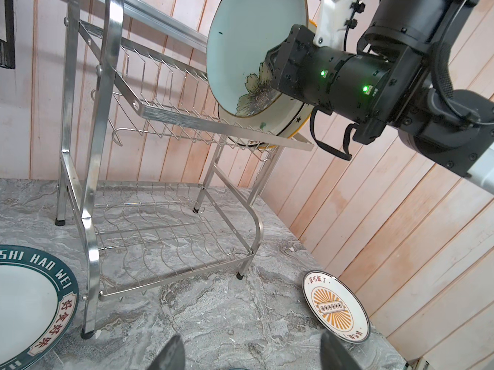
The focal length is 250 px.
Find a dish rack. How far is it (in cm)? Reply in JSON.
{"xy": [148, 224], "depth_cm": 56.7}
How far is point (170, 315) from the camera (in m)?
0.428
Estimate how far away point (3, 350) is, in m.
0.297
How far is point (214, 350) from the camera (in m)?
0.415
